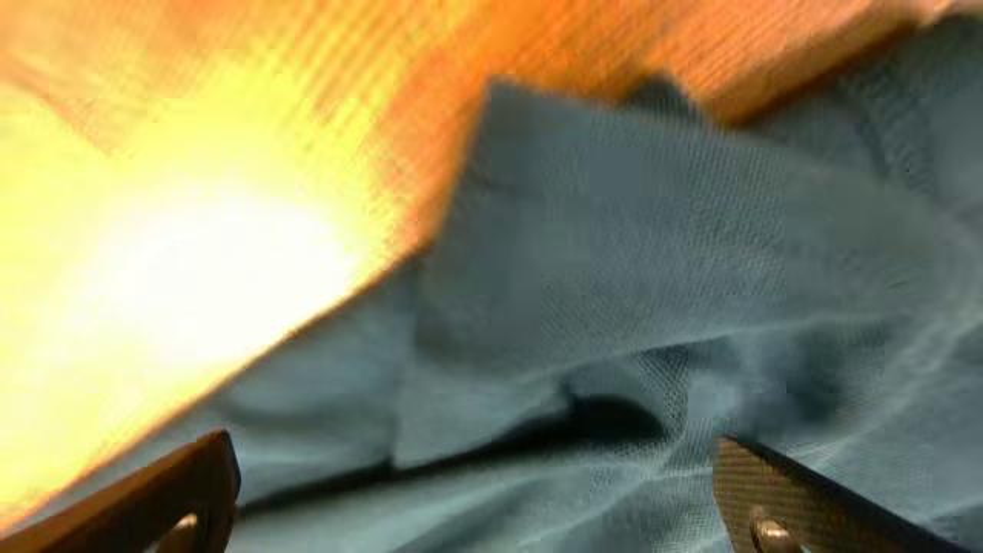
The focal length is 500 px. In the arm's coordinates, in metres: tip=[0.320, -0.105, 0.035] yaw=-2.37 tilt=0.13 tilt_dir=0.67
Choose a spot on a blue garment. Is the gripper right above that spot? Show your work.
Blue garment: pixel (687, 283)
Where the gripper would land: (510, 332)
Gap right in the image ≈ 0.043 m
Gap up in the image ≈ 0.021 m
Image right, in the arm's axes = (cos(yaw), sin(yaw)) = (cos(-2.37), sin(-2.37)) = (-0.717, -0.697)
Image up, in the arm's axes = (-sin(yaw), cos(yaw)) = (0.697, -0.717)
Move = gap right × image right + gap up × image up = 0.043 × (-0.717, -0.697) + 0.021 × (0.697, -0.717) = (-0.016, -0.045) m
Goal = tip + move = (0.320, -0.105) + (-0.016, -0.045) = (0.304, -0.150) m
Distance to move = √((-0.016)² + (-0.045)²) = 0.048 m
Lined up (within 0.02 m)? 0.048 ≥ 0.02, so no
